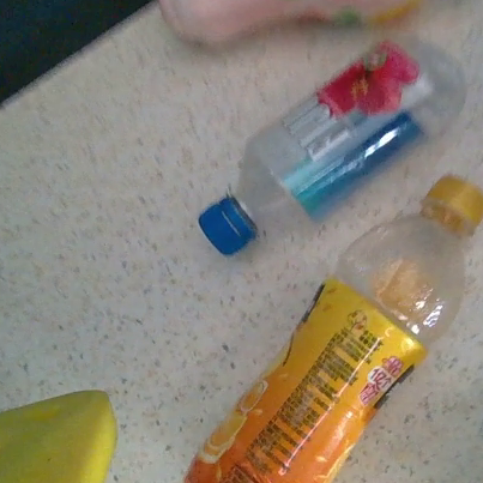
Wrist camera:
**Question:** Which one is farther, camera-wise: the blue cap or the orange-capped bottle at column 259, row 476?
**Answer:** the blue cap

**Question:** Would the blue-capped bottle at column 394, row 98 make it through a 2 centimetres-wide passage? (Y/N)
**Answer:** N

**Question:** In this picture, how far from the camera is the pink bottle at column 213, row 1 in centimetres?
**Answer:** 29.3 centimetres

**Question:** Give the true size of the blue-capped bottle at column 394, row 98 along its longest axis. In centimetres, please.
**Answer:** 16.5 centimetres

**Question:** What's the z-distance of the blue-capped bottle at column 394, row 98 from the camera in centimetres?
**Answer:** 24.2 centimetres

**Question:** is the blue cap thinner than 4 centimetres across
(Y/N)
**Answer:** Y

